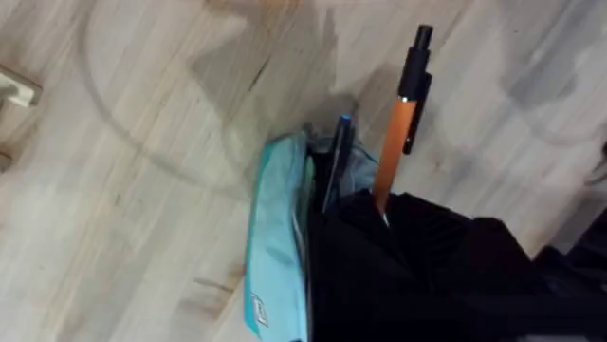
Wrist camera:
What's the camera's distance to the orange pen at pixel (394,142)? ~185 millimetres
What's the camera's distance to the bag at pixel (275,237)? ~273 millimetres
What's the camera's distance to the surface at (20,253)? ~324 millimetres
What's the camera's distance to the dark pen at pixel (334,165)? ~296 millimetres
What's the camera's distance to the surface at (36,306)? ~344 millimetres
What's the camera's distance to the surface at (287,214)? ~253 millimetres
